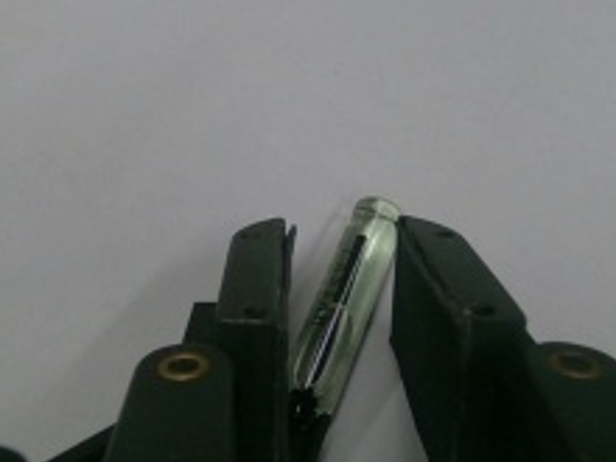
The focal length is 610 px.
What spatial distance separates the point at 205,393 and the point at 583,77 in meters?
0.129

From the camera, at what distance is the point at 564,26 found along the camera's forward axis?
0.524 ft

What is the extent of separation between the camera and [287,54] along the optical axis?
5.80 inches

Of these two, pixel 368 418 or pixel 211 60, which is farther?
pixel 211 60

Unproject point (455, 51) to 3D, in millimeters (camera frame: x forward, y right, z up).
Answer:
(152, 36, 44)

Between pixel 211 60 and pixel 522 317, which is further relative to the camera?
pixel 211 60

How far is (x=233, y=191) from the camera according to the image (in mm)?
127

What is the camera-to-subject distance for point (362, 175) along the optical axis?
0.432 ft

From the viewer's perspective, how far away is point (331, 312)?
0.102 meters

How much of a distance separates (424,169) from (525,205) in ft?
0.074

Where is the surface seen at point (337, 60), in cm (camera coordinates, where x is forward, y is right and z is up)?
(14.8, 0.7, 4.1)

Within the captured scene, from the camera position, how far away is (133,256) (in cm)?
11.8

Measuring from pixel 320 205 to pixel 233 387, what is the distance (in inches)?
2.53

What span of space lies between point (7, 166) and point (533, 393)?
11.0cm

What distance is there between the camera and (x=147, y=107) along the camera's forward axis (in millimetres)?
136

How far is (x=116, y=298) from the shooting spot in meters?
0.113

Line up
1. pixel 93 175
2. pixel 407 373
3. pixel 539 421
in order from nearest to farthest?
pixel 539 421 < pixel 407 373 < pixel 93 175

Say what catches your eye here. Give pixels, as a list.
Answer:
- small glass tube [345,301]
